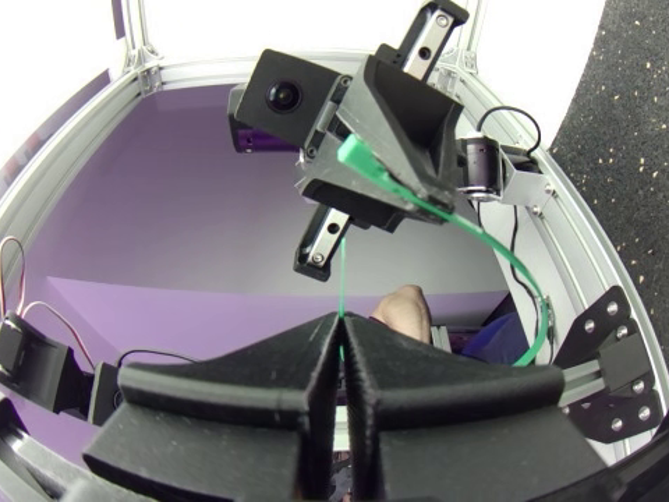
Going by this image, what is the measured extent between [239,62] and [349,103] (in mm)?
599

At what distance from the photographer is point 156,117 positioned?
7.864 feet

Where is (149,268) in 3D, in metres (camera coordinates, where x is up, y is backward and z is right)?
(-0.098, -1.407, -0.932)

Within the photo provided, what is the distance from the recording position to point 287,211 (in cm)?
172.2

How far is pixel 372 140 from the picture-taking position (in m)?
0.09

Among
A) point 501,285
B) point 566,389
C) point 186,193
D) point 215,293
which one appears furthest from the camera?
point 186,193

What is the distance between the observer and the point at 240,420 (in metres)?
0.04

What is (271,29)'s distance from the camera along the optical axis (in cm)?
54.9

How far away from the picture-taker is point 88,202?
1.65 meters

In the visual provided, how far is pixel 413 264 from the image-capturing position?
1547mm

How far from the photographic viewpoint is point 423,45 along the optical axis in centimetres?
11.9

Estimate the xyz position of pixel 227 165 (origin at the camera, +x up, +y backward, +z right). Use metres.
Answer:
(0.558, -1.953, -0.706)

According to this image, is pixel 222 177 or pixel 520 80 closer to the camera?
pixel 520 80

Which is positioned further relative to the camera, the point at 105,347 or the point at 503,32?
the point at 105,347

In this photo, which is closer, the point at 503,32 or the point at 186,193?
the point at 503,32

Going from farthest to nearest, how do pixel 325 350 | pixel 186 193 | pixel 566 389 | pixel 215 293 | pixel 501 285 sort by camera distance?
pixel 186 193 → pixel 501 285 → pixel 215 293 → pixel 566 389 → pixel 325 350

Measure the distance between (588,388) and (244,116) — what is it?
0.33 metres

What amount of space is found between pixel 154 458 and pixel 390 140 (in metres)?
0.09

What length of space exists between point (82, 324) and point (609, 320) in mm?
2164

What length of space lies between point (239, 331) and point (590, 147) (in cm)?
154.1

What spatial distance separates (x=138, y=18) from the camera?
0.46 m

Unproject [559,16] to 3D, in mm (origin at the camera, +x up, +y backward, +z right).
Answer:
(335, -271, 324)

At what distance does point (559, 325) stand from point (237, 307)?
4.264ft
